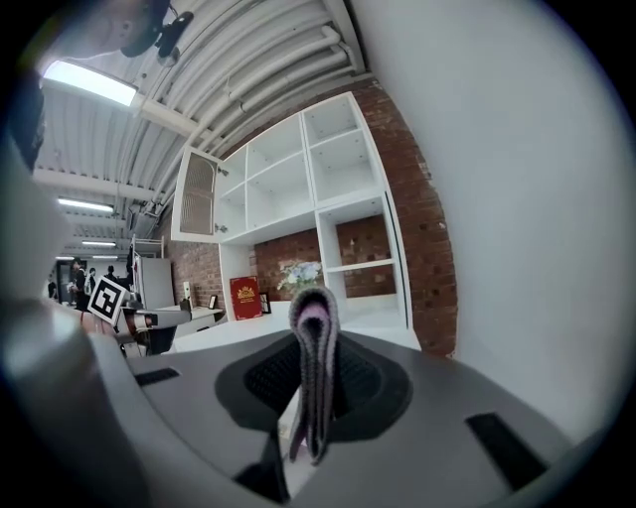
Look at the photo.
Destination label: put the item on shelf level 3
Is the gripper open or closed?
The gripper appears closed on a folded piece of fabric.

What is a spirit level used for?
A spirit level is used to check whether a surface is perfectly horizontal or vertical.

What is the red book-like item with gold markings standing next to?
It stands next to a small dark frame, near the flowers on the white unit.

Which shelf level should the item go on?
The item should go on shelf level 3.

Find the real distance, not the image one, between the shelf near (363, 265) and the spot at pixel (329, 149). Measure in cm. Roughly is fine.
58 centimetres

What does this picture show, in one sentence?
A wide-angle wrist camera view shows a gripper holding a folded piece of fabric, with a white shelving unit against a brick wall in an indoor workspace.

